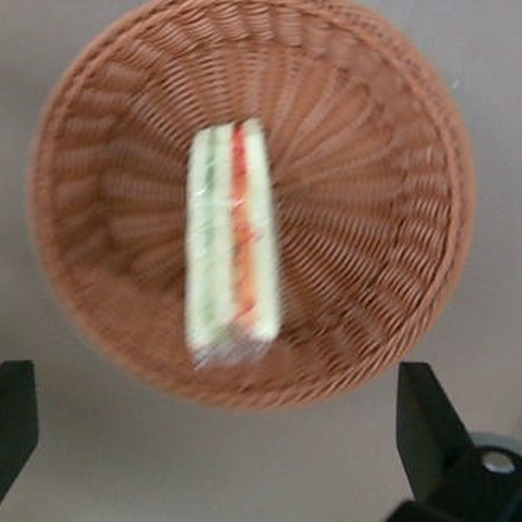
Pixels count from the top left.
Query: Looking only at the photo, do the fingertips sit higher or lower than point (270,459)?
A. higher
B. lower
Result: A
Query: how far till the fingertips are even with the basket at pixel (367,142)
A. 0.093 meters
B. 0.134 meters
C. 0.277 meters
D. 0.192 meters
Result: C
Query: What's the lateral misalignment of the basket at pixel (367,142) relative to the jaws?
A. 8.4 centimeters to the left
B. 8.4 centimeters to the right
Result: B
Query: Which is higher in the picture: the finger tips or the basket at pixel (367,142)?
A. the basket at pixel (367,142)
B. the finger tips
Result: A
